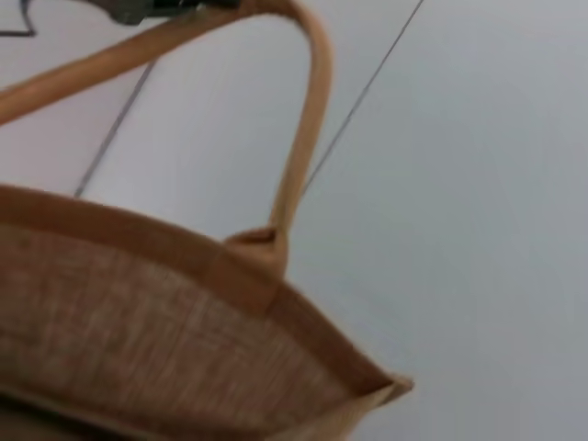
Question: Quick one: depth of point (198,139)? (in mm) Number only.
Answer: 717

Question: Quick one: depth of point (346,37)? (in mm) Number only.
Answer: 581

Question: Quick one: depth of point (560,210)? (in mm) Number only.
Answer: 405

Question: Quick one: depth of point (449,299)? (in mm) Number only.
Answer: 443

